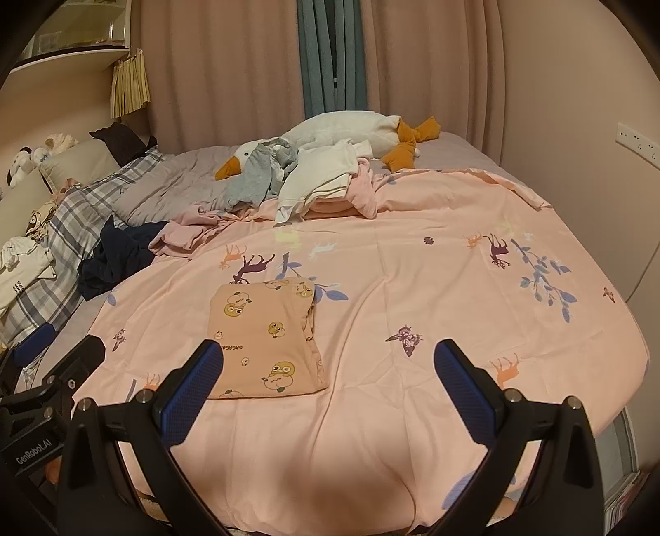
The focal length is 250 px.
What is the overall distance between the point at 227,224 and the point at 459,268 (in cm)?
64.1

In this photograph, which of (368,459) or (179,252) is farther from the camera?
(179,252)

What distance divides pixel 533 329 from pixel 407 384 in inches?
10.58

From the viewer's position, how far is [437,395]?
0.293 meters

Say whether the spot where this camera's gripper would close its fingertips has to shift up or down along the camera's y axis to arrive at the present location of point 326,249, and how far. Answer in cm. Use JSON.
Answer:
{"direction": "up", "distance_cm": 8.3}

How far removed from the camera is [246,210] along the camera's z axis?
2.363ft

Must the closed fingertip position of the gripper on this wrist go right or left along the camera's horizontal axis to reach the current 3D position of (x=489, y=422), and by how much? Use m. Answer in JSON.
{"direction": "right", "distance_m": 0.050}

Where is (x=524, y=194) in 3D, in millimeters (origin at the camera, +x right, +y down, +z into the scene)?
(644, -252, 635)

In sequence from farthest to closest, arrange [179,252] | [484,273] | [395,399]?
[179,252] → [484,273] → [395,399]

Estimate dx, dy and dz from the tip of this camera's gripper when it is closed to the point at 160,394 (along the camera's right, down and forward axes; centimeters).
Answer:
(-5.9, 0.6, -6.4)

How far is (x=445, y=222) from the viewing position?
2.055 feet

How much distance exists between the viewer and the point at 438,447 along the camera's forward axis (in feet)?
0.775

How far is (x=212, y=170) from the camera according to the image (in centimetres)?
102.6

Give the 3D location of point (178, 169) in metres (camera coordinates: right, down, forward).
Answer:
(-0.712, -0.475, 0.975)

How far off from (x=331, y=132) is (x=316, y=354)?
808mm

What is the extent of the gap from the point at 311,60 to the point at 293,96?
0.240 m

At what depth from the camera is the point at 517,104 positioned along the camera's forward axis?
943mm

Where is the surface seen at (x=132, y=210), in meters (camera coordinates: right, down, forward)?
(-0.753, -0.226, 0.733)

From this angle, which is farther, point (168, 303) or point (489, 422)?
point (168, 303)

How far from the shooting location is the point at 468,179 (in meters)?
0.709

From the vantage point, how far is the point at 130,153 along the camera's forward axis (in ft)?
3.117

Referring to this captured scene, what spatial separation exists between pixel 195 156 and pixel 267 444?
1400 mm

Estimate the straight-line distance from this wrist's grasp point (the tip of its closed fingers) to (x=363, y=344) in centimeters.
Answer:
26.3

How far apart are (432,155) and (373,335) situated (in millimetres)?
877

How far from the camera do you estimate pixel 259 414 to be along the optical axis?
11.53 inches

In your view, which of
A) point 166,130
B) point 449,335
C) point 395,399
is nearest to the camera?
point 395,399
